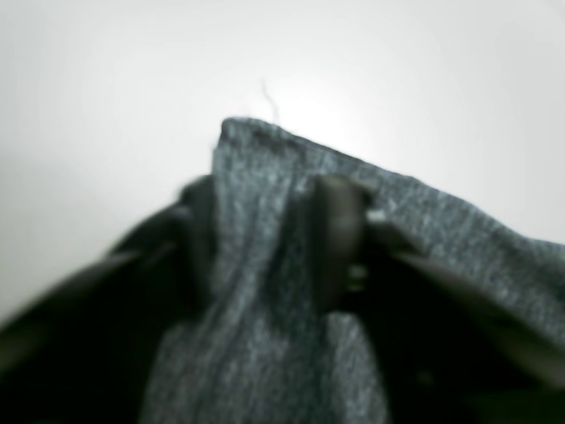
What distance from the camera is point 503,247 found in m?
0.13

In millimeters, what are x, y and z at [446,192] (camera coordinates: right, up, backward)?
(65, 8, -132)

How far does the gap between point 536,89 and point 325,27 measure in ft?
0.34

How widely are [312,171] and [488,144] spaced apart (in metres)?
0.09

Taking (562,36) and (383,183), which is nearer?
(383,183)

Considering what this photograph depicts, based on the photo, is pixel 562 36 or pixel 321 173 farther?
pixel 562 36

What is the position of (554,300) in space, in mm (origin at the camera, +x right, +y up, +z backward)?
(108, -35, -133)

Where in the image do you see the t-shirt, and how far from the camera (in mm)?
(249, 332), 104 mm

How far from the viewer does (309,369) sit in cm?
10.7

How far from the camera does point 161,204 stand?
0.12 m

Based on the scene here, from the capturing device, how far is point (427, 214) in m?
0.13

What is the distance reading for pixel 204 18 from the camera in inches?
5.38

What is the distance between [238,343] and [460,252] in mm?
89

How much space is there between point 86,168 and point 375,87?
4.79 inches

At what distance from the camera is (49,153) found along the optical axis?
11.6 centimetres

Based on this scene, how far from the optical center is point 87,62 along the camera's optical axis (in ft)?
0.41

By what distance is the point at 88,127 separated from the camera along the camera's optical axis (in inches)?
4.71

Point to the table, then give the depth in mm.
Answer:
(58,88), 121 mm
